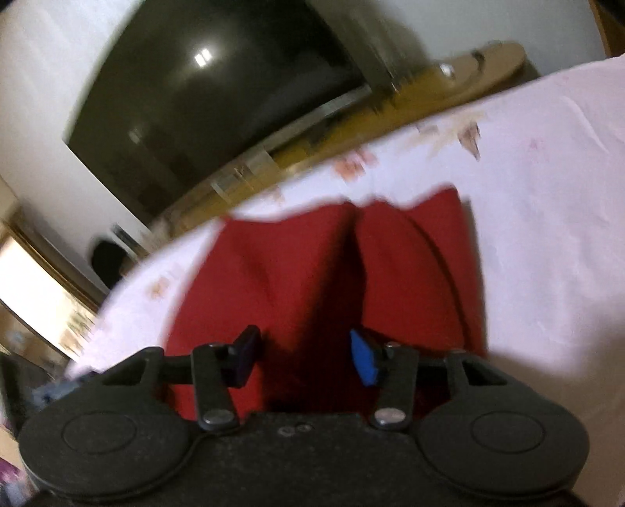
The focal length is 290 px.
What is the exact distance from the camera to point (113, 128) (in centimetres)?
81.9

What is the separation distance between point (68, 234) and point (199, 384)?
2.877 m

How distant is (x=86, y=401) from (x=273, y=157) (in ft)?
3.083

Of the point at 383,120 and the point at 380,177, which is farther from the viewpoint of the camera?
the point at 383,120

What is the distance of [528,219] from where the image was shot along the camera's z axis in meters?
0.151

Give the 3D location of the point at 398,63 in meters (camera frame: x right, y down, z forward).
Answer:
(0.268, -0.620, 0.692)

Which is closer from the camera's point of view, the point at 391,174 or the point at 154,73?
the point at 391,174

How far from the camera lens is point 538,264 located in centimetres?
13.0

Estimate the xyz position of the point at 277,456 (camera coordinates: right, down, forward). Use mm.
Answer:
(-6, 36, 46)

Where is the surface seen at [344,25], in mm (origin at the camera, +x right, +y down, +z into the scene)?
(97, -685, 602)

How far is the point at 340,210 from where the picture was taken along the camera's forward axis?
185 mm

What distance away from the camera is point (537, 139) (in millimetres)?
181

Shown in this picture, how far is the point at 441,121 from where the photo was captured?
0.964 ft

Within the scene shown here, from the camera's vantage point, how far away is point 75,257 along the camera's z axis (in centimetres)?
220.0

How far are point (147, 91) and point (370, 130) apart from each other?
0.731 meters

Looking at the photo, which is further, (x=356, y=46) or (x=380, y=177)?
(x=356, y=46)

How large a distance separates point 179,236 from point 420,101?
94.9cm

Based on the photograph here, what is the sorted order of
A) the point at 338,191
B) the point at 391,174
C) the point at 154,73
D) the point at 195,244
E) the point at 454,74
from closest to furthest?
the point at 391,174 → the point at 338,191 → the point at 195,244 → the point at 454,74 → the point at 154,73

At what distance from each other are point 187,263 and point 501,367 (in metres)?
0.479

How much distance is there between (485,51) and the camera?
0.580m

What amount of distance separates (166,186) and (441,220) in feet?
3.688

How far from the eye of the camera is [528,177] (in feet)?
0.554

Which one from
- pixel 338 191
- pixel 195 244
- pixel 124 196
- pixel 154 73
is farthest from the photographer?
pixel 124 196
